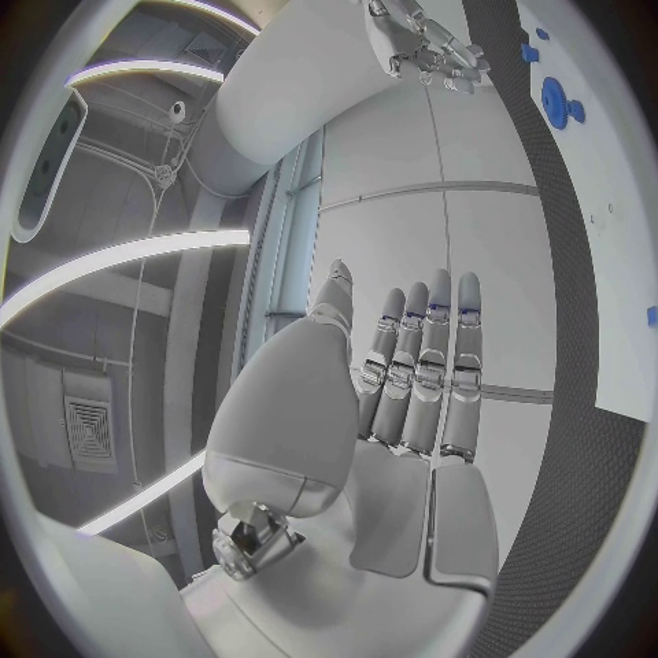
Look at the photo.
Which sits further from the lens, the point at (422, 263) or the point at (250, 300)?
point at (250, 300)
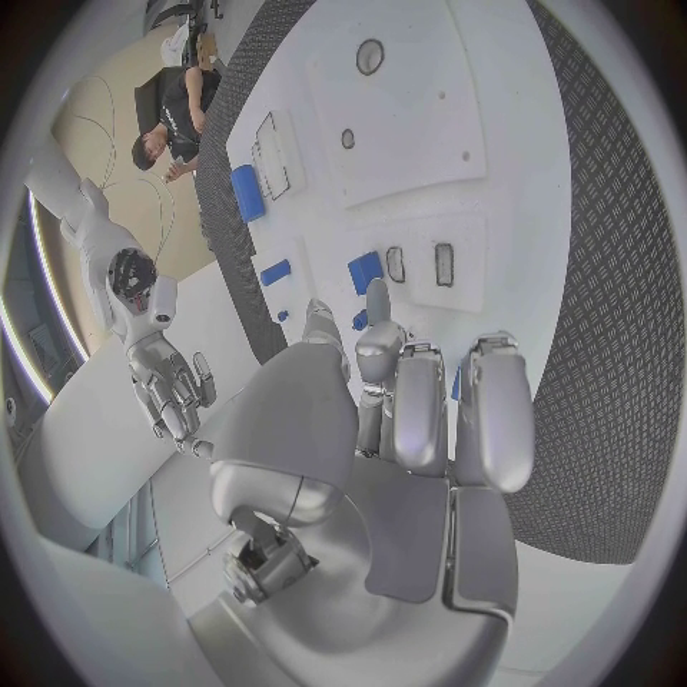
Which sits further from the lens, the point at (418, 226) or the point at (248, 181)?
point at (248, 181)
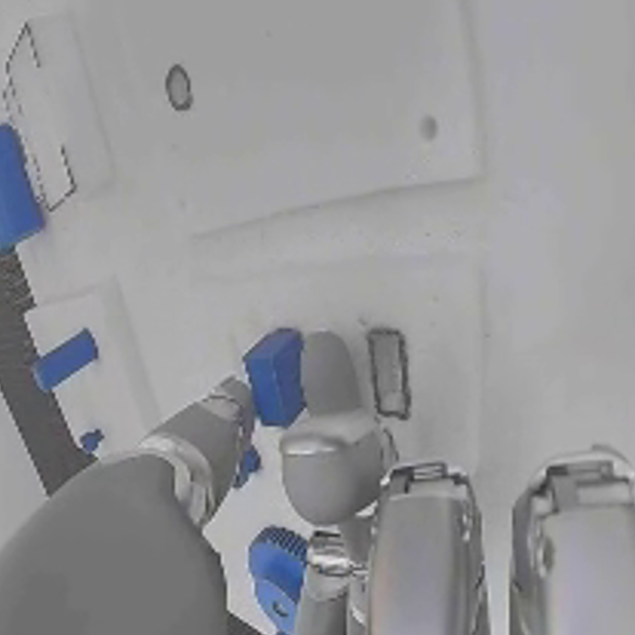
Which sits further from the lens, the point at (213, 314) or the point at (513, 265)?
point at (213, 314)
